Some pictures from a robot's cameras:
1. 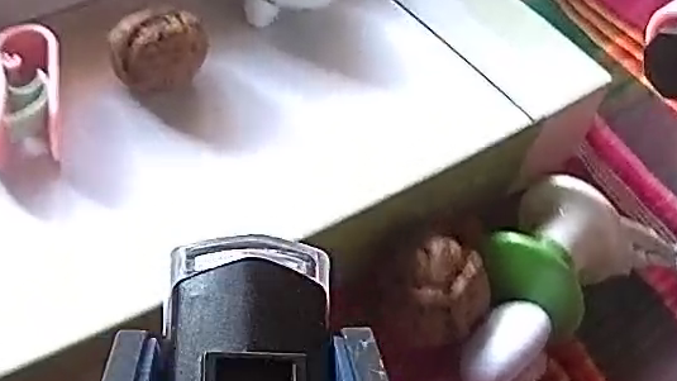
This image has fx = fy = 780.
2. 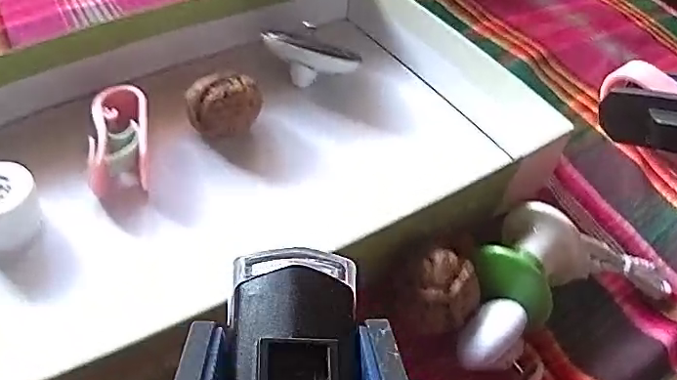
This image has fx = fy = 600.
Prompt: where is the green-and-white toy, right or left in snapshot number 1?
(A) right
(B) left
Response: (A)

